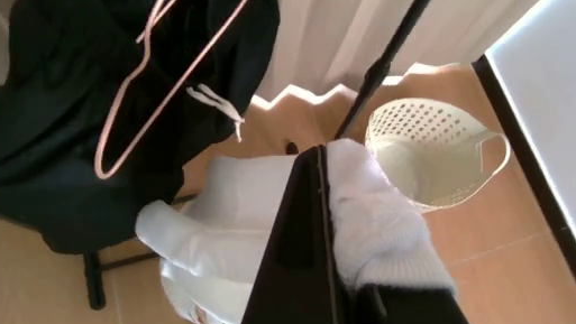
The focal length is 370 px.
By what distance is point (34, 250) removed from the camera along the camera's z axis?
3.947ft

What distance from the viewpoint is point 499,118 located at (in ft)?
5.42

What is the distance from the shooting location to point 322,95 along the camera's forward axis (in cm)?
158.5

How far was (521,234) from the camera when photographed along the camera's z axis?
1463 mm

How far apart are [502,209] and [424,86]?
0.63 metres

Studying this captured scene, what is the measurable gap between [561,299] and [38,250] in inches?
75.12

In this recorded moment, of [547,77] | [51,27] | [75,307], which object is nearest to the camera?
[51,27]

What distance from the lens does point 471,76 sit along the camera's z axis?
174.7cm

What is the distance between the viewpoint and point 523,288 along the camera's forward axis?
1.37 metres

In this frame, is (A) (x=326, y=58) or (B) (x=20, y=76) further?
(A) (x=326, y=58)

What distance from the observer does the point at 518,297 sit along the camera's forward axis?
1351 mm

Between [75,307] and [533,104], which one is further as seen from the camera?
[533,104]

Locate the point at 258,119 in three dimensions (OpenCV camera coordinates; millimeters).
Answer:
(-117, -169, 1489)

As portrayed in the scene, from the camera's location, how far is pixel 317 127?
1.52 m

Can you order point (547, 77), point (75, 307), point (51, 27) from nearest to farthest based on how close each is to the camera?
point (51, 27)
point (75, 307)
point (547, 77)

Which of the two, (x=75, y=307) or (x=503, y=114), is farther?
(x=503, y=114)

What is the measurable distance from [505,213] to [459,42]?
738 mm

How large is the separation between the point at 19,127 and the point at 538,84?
1.68m

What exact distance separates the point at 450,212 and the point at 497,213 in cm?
22.1

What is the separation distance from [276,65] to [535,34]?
102.2 cm

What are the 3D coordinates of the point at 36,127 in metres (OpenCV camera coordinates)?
(-0.212, -0.029, 0.319)

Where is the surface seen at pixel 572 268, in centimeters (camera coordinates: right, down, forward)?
(115.0, 43.2, 141.6)

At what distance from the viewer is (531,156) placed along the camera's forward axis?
152.0 centimetres
